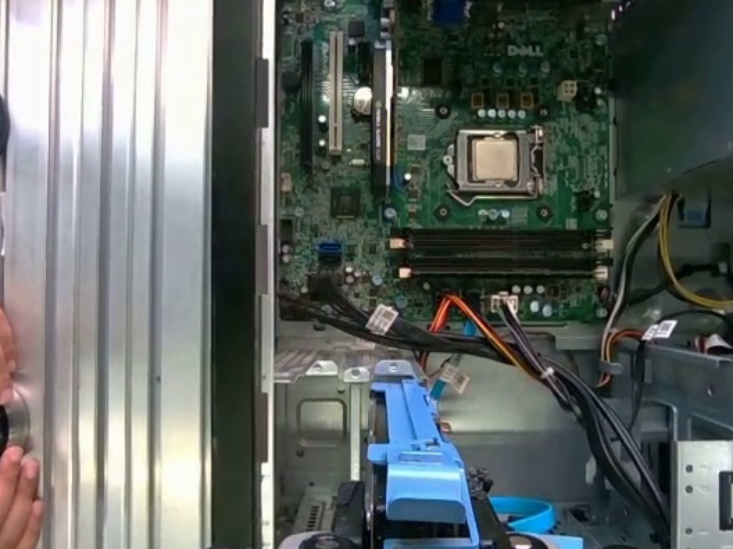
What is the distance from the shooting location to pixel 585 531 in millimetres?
380

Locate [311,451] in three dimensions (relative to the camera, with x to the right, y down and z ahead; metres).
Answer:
(-0.041, 0.132, 0.408)

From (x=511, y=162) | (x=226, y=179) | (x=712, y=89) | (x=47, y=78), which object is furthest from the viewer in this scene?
(x=47, y=78)

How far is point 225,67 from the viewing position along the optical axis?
0.815 ft

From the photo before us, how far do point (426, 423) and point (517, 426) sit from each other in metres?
0.282

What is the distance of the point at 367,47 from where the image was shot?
0.402 metres

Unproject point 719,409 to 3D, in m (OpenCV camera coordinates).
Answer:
(0.181, 0.069, 0.272)

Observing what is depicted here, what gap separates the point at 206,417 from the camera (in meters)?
0.414

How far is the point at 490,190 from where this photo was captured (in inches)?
15.66

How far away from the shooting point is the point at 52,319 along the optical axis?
1.381 feet

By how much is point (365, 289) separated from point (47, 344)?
247 millimetres

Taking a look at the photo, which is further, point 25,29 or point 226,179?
point 25,29

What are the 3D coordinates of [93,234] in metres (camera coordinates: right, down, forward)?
(-0.207, -0.030, 0.422)

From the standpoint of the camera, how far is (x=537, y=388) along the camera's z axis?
415 millimetres

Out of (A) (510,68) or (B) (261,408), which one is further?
(A) (510,68)

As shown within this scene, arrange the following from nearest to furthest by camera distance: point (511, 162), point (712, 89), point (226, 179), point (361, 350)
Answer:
point (226, 179) < point (712, 89) < point (361, 350) < point (511, 162)

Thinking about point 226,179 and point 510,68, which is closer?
point 226,179

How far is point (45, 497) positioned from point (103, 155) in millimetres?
263

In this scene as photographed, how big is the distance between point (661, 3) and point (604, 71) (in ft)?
0.208

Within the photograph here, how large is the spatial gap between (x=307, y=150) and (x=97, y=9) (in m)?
0.200

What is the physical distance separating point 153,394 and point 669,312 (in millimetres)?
393

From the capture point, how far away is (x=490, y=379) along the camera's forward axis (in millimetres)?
415

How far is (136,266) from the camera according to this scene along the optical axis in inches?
16.57
